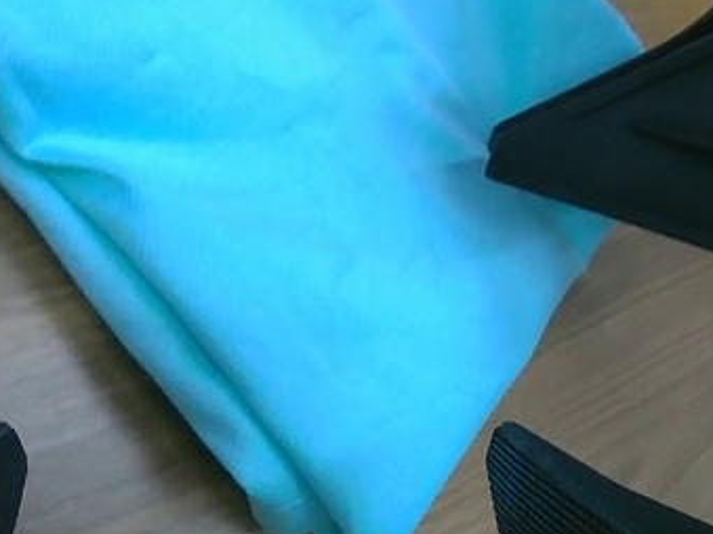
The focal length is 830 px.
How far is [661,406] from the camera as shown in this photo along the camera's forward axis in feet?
1.127

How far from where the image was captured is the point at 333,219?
218mm

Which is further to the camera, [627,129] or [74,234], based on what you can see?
[627,129]

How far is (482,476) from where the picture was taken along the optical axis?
266mm

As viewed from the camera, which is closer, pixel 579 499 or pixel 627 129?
pixel 579 499

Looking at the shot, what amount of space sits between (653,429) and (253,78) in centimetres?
22.1

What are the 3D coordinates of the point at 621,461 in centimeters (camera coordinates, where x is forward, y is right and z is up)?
(31.6, 10.0, -7.4)

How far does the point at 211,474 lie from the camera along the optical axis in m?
0.204

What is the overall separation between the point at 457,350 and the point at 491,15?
130 millimetres

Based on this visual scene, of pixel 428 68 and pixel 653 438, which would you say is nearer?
pixel 428 68

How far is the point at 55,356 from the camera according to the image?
18.7 cm

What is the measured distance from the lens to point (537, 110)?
225 millimetres

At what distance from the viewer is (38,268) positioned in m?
0.190

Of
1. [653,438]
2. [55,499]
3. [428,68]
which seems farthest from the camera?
[653,438]

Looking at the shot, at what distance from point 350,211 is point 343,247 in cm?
1.1

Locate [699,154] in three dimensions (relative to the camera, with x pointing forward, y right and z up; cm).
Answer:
(21.3, 8.4, 2.7)

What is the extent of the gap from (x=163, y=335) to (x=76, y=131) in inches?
1.94

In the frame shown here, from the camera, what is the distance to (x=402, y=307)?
0.731ft

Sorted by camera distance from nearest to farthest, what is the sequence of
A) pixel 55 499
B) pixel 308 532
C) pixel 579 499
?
pixel 579 499 → pixel 55 499 → pixel 308 532

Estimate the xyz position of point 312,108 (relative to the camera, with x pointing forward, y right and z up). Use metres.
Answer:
(0.225, -0.012, 0.042)

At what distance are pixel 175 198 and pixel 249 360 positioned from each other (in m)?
0.041

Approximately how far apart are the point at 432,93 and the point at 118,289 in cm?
11.9

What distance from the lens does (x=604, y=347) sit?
328mm
